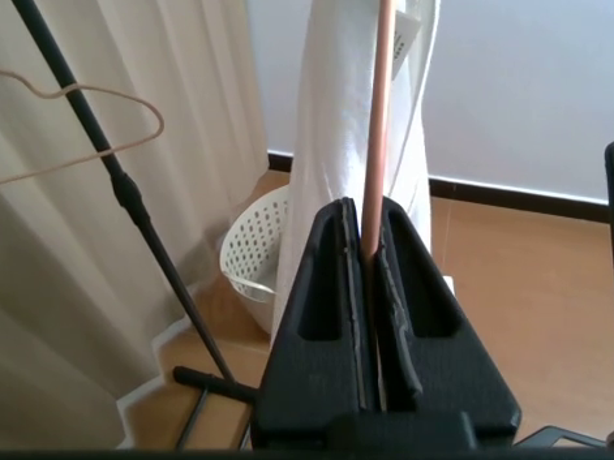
From the lens, the point at column 541, row 288 is about 1.46 m away.
Seen from the camera, the point at column 522, row 158 lies at a depth of 1.60 m.
Measured from the camera, the point at column 101, row 28 is 0.86 m away.
The camera is separated from the point at column 582, row 340 by 1.32 m.
